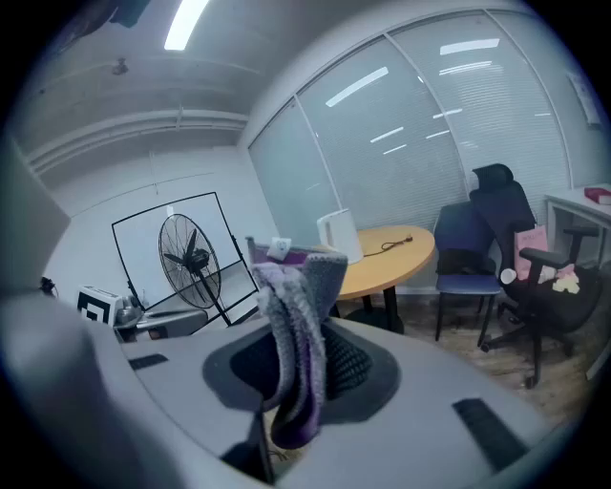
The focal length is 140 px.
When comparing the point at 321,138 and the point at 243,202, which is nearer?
the point at 321,138

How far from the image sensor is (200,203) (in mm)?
1408

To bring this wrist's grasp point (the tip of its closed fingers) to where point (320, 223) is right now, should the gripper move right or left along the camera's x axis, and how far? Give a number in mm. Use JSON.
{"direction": "right", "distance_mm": 69}

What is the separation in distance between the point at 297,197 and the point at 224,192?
1053 mm

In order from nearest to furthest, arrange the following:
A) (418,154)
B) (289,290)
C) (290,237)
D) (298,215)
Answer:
(289,290)
(418,154)
(298,215)
(290,237)

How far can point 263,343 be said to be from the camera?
0.067m

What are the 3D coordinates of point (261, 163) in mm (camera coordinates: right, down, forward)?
(-637, -1121, 1829)

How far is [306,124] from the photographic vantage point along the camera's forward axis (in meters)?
1.241

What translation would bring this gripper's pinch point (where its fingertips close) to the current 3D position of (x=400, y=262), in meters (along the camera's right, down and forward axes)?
(0.386, 0.023, 0.412)

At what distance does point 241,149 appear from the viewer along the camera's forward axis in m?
1.943

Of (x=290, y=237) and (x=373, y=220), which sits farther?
(x=290, y=237)

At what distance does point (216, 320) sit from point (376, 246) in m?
1.961

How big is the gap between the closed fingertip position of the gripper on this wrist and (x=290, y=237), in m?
1.893

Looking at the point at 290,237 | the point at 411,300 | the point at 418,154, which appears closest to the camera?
the point at 418,154

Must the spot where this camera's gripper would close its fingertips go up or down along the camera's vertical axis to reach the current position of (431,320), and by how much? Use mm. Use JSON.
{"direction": "down", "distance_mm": 566}

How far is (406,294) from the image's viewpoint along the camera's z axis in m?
1.259

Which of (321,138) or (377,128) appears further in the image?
(321,138)

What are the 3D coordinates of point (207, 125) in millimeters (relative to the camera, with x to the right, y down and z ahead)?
(-1334, -1594, 1390)

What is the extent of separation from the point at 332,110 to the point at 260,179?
132.7cm

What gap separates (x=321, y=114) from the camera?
3.661 ft

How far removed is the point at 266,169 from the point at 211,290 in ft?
5.317

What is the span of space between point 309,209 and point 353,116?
3.392 feet

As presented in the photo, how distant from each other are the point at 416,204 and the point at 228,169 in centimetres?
234.8

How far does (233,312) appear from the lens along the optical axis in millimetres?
1676

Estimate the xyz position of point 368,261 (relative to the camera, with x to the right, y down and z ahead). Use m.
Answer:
(0.289, 0.084, 0.643)

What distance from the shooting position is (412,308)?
1060 millimetres

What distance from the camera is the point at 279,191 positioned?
181.4cm
